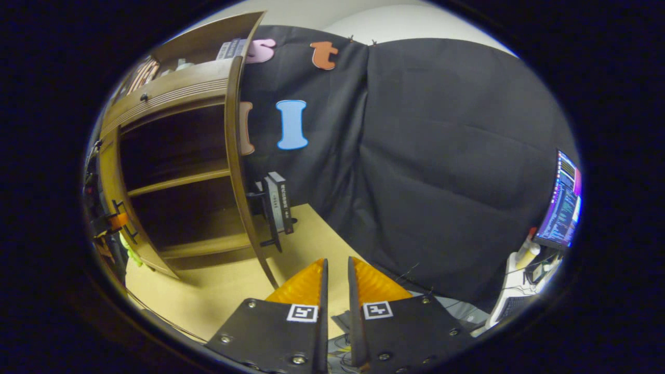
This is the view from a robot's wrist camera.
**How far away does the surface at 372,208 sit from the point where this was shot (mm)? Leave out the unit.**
1082

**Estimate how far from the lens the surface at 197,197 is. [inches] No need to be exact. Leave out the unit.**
22

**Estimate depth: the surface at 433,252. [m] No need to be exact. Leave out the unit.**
0.71

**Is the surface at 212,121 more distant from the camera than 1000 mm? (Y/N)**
N

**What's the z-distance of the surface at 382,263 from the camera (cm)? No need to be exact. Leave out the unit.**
109

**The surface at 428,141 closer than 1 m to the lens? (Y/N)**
Y

